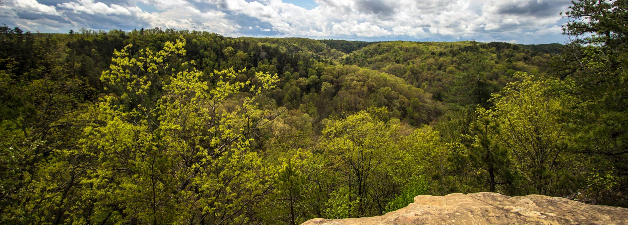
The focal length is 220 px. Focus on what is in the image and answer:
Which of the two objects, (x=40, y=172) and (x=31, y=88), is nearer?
(x=40, y=172)

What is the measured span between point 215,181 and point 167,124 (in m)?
2.74

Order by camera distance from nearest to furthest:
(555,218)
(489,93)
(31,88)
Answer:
1. (555,218)
2. (31,88)
3. (489,93)

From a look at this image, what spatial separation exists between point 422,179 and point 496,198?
7.63 metres

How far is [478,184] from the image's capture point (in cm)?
974

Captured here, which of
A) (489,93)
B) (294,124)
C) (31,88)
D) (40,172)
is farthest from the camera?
(294,124)

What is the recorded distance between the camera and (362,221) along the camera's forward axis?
5.12m

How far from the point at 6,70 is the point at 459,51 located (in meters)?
56.7

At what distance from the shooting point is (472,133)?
40.2ft

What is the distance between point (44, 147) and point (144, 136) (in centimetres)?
635

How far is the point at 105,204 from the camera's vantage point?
7.43 metres

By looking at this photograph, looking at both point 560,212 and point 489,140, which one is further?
point 489,140

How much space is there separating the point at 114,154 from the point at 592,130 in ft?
48.2

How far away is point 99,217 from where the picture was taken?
8.05 meters

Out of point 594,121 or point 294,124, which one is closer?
point 594,121

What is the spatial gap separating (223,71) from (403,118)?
5870 cm

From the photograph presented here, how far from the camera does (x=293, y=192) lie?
25.6 feet

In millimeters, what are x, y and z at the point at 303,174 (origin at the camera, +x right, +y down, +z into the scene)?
(-485, 2990, 10758)

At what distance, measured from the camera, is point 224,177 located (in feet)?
30.3

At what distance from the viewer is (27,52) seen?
93.6 ft

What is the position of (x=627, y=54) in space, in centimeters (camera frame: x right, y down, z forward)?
(900, -166, 639)

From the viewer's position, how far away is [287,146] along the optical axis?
69.9 ft

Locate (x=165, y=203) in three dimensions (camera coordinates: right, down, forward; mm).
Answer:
(-4395, 2690, 6570)
